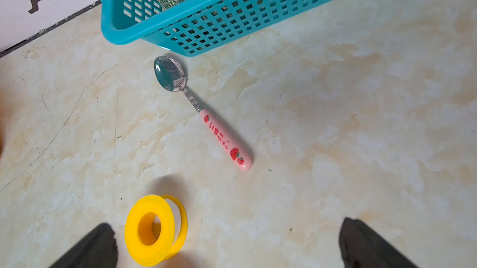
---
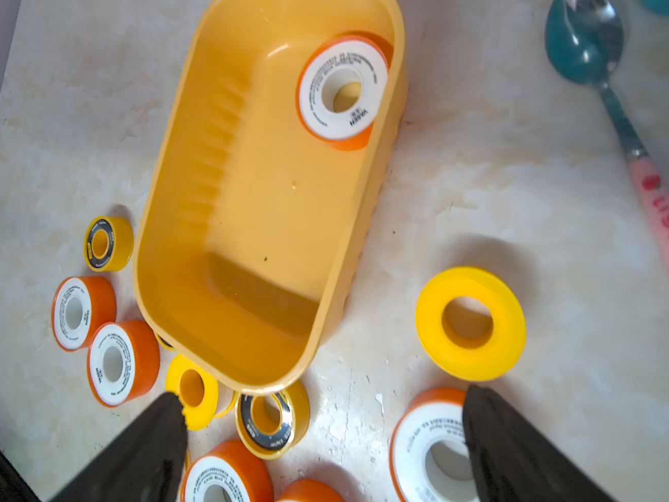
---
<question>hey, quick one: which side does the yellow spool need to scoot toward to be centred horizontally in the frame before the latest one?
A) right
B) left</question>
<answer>A</answer>
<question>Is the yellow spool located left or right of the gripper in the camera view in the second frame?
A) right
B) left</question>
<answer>A</answer>
